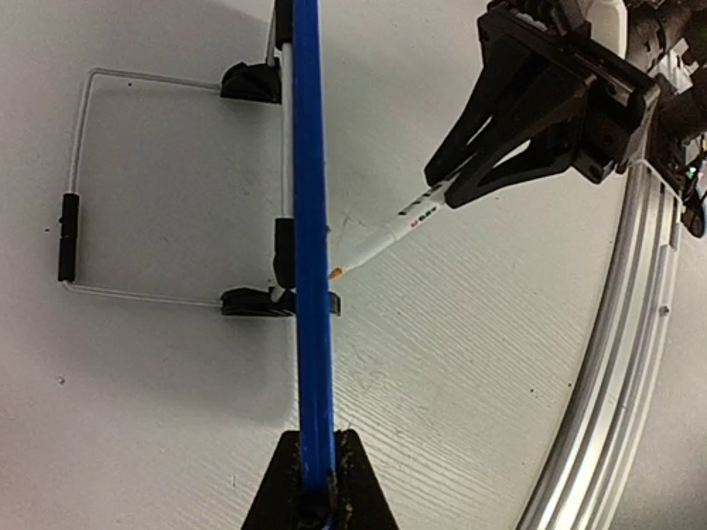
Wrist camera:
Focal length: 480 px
Input: If the marker at pixel (423, 209) were moved halfway toward the blue strip at pixel (310, 197), would it then be right of the blue strip at pixel (310, 197) in the camera's view?
Output: Yes
Input: If the marker at pixel (423, 209) should be pushed toward the blue strip at pixel (310, 197), do the fingers go on its right or left side in the camera image?
Output: Right
Input: If a sensor reports each object's distance from the lens in meters, which reading would be lower, the marker at pixel (423, 209) or the blue strip at pixel (310, 197)?
Output: The blue strip
